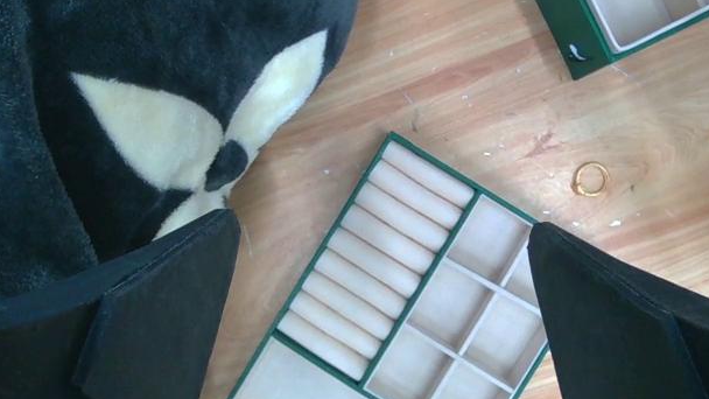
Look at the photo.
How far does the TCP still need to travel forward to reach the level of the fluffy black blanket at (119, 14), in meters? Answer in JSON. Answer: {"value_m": 0.07}
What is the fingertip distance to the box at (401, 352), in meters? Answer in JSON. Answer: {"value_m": 0.20}
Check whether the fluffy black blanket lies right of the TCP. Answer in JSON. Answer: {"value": false}
